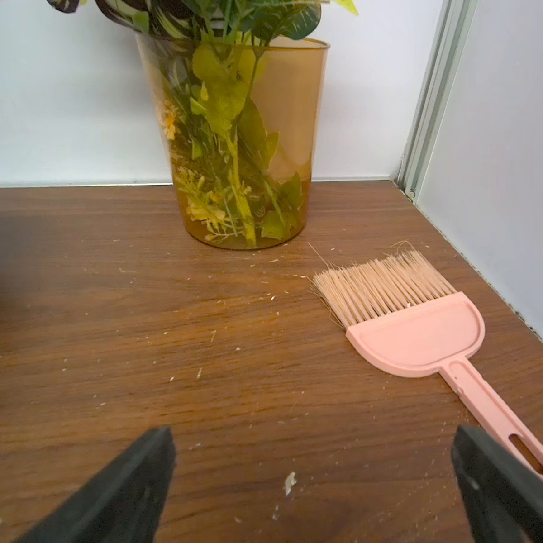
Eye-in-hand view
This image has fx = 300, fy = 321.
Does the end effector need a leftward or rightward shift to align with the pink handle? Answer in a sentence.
To center on the pink handle, the arm must translate right.
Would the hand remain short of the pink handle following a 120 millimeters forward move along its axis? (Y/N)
N.
